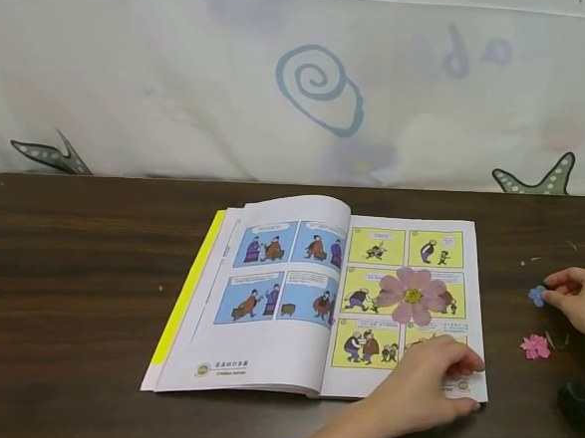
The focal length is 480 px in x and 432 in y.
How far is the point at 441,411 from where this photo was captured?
0.382 meters

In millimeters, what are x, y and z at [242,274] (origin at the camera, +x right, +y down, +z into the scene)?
(-50, 65, 549)

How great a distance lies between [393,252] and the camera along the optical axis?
56.1 cm

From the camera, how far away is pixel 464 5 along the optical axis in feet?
1.532

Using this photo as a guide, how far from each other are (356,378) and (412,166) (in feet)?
1.033

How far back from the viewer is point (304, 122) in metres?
0.614

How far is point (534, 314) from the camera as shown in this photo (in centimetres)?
50.7

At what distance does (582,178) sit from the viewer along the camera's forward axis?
60.8cm

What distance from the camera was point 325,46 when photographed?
53.1cm

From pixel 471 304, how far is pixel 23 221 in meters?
0.531

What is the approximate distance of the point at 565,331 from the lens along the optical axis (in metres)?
0.487

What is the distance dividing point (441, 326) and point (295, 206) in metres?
0.234

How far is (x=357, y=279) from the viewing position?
1.782ft

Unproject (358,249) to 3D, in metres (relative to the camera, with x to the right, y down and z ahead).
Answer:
(0.077, 0.041, 0.571)

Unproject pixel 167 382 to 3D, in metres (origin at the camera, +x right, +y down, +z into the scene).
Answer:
(-0.110, 0.168, 0.497)

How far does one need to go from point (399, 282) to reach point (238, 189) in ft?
0.953

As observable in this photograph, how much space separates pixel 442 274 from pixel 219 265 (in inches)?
9.86

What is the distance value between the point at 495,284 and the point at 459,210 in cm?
14.2
